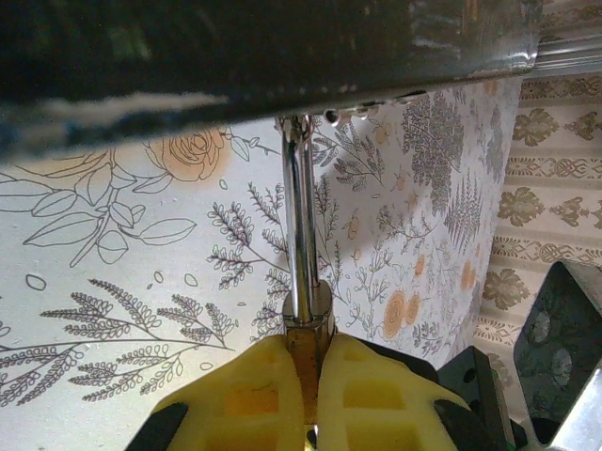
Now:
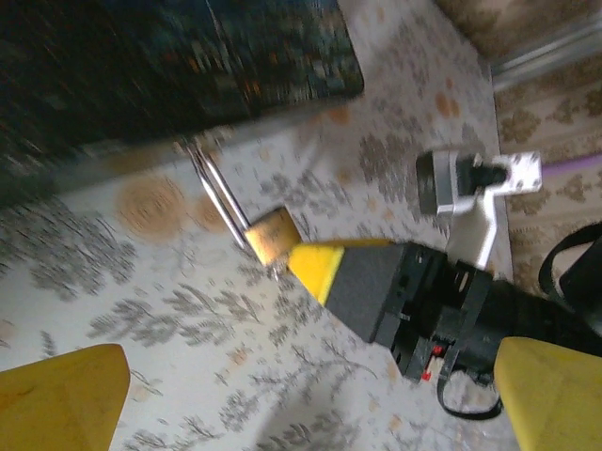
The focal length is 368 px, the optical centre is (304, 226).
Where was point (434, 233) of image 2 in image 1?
[443, 231]
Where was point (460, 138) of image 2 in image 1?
[489, 123]
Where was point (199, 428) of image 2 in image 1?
out of view
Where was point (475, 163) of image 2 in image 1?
moved
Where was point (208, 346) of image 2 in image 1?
[131, 395]
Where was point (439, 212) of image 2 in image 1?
moved
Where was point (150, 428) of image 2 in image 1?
out of view
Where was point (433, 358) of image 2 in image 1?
moved
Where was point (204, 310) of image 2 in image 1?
[137, 330]
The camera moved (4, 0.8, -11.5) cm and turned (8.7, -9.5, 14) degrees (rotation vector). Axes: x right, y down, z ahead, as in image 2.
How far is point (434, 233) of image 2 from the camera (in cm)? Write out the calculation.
Match in image 1: (443, 231)
Lens distortion: small
Without the rotation = (443, 231) rotated by (-8.7, 9.5, -14) degrees = (523, 245)
Disparity in x = 523 - 434 = 89 px
Pixels from centre = 523 - 304 = 219 px
Depth = (focal length · move right - pixels from centre · move ahead) / disparity = (368 · 4 - 219 · (-11.5)) / 89 = (1472 - (-2518.5)) / 89 = 3990.5 / 89 = 44.8 cm
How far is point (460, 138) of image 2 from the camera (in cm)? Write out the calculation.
Match in image 1: (489, 123)
Lens distortion: small
Without the rotation = (489, 123) rotated by (-8.7, 9.5, -14) degrees = (536, 123)
Disparity in x = 536 - 460 = 76 px
Pixels from centre = 536 - 304 = 232 px
Depth = (focal length · move right - pixels from centre · move ahead) / disparity = (368 · 4 - 232 · (-11.5)) / 76 = (1472 - (-2668)) / 76 = 4140 / 76 = 54.5 cm
